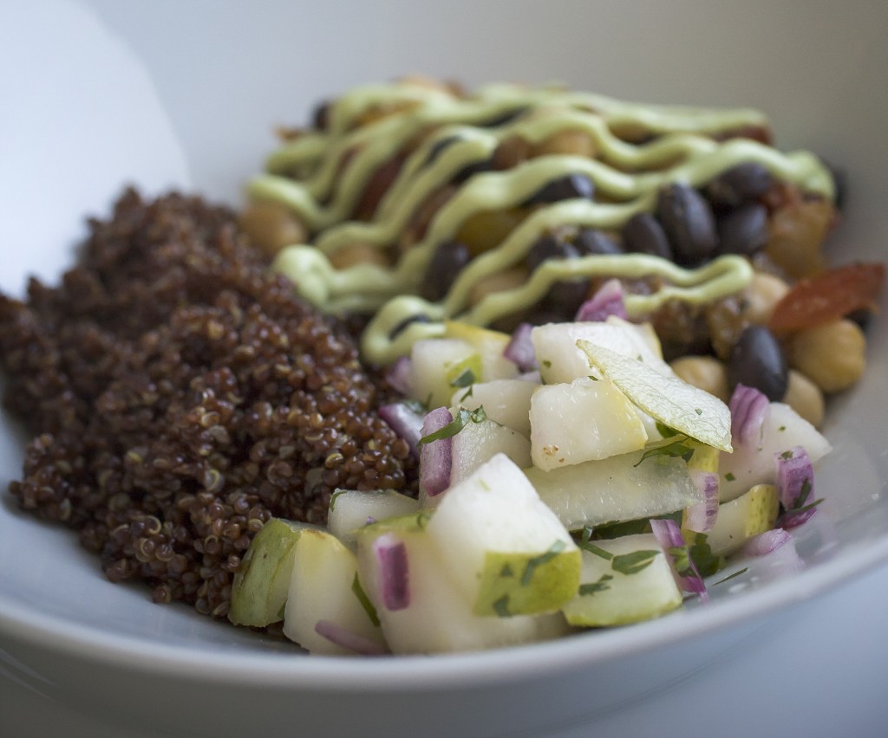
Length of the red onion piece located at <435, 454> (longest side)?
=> 10 millimeters
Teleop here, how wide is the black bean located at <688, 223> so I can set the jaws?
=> 8 millimeters
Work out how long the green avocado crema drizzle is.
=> 93 millimeters
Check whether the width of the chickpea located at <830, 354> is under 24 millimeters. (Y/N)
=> Y
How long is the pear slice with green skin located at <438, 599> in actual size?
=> 23 millimeters
